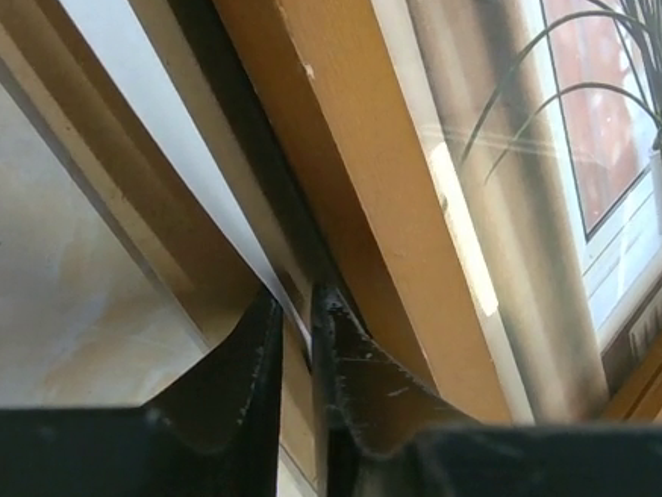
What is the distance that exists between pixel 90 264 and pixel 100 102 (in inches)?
1.25

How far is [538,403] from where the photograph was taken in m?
0.248

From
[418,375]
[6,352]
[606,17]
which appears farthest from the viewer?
[606,17]

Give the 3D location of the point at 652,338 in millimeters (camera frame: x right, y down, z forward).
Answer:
(144, 40, 303)

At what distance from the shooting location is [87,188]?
0.119m

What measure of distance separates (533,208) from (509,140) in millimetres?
29

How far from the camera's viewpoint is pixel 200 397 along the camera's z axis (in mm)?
88

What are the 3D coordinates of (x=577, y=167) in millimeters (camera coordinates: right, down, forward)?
(83, -27, 222)

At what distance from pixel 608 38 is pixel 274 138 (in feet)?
0.444

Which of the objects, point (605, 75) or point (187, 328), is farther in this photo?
point (605, 75)

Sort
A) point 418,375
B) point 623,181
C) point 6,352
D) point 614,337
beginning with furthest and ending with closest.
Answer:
point 614,337
point 623,181
point 6,352
point 418,375

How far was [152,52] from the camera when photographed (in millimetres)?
112

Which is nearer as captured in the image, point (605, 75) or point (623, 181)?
point (605, 75)

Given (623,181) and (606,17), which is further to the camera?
(623,181)

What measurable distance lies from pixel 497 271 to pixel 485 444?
17.3 cm

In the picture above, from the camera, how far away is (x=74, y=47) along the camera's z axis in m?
0.107

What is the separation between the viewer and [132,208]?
12.4 centimetres

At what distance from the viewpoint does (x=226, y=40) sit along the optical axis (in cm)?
12.5

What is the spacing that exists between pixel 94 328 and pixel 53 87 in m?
0.048

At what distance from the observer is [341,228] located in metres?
0.140

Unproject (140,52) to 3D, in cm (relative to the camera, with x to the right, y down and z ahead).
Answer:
(-3.3, -3.4, 11.1)

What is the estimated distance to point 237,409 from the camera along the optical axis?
8.8cm

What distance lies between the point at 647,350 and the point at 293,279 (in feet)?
0.707
